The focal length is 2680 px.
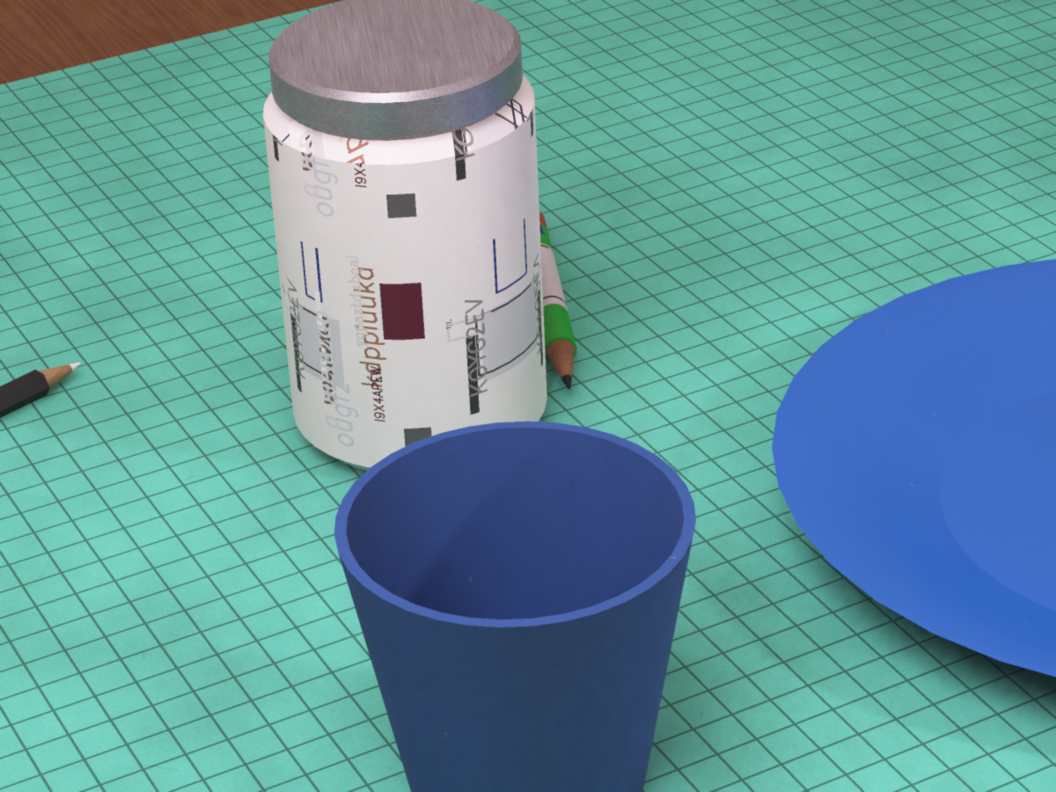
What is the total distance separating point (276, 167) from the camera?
0.791 meters

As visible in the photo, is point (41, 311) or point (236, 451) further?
point (41, 311)

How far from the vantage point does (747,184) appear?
0.986 metres

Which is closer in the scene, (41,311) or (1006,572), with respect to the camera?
(1006,572)

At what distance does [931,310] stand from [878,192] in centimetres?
12.2

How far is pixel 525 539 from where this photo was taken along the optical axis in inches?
28.05

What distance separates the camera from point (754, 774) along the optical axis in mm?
703

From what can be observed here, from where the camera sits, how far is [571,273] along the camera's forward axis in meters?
0.935

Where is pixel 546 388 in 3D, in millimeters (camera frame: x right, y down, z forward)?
(6, -2, 850)

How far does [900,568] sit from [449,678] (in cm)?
16.7

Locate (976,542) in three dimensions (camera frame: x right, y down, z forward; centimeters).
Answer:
(13.1, 4.3, 78.1)

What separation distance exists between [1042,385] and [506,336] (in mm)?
175

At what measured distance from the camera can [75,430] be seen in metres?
0.860

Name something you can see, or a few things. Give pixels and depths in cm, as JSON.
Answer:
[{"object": "cup", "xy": [515, 559], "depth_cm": 71.5}]

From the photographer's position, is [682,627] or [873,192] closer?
[682,627]

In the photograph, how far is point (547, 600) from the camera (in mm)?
718

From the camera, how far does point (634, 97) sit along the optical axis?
3.453 feet

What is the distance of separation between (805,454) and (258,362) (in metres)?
0.199
